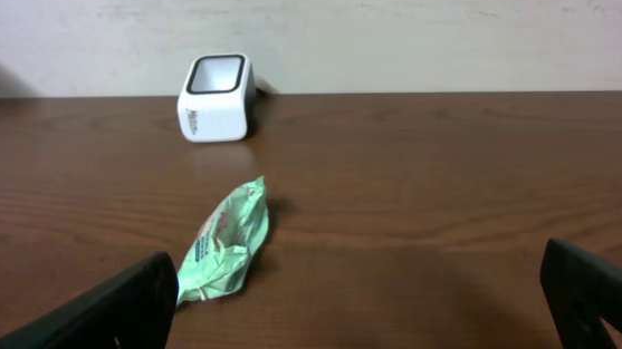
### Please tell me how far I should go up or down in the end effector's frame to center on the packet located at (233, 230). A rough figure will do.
11 cm down

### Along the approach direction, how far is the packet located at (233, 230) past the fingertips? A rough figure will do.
About 16 cm

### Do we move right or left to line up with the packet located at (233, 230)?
Left

